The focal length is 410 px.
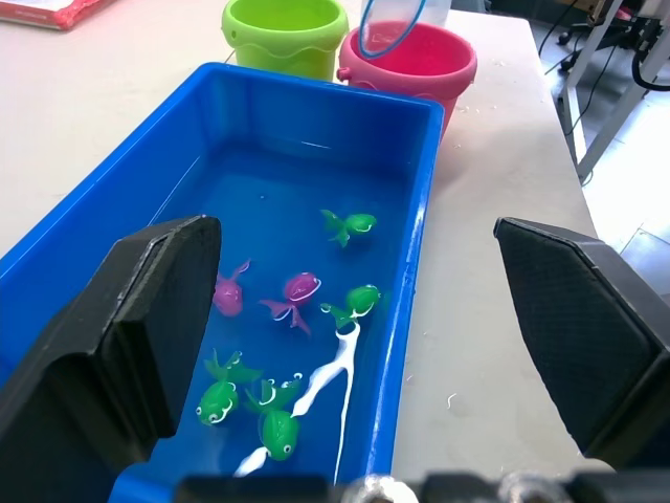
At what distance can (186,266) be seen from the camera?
2.94 inches

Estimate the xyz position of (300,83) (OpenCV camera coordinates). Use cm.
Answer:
(-2.6, -12.8, 31.5)

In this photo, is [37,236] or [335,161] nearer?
[37,236]

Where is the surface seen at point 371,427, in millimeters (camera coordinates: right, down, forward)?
(14, 67, 156)

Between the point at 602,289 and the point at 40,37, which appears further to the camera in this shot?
the point at 40,37

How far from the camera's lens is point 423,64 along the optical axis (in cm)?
37.9

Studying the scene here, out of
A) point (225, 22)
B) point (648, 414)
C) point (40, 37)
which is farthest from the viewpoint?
point (40, 37)

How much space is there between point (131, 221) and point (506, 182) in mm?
309

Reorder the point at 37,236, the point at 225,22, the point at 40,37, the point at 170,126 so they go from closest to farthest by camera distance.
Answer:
the point at 37,236, the point at 170,126, the point at 225,22, the point at 40,37

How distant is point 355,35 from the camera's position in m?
0.345

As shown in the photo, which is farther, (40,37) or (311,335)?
(40,37)

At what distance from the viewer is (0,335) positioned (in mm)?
187

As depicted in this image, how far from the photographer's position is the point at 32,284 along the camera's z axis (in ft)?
0.655

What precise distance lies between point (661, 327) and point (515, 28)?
2.283 feet

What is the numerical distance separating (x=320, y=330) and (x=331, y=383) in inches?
1.26

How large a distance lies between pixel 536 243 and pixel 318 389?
6.62 inches

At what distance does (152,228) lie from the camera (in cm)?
7.8

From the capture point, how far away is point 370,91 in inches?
12.20

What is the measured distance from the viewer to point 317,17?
0.411 meters

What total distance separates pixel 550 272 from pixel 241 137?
1.033 ft

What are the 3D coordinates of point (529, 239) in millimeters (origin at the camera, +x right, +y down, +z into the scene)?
(41, -2, 86)

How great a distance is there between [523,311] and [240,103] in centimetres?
30.0

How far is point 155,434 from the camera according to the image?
69 millimetres
